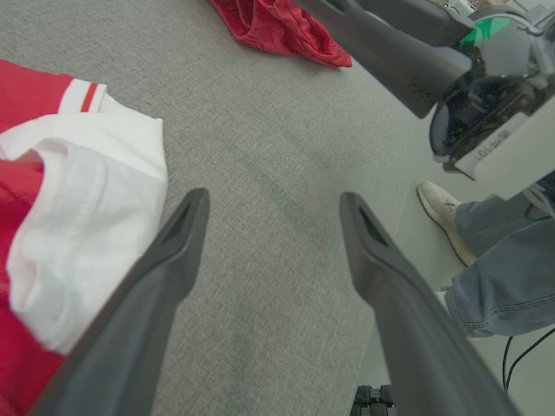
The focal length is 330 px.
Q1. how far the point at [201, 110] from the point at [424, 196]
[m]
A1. 0.745 m

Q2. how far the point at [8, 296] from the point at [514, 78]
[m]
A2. 0.183 m

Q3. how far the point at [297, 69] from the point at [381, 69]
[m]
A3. 0.209 m

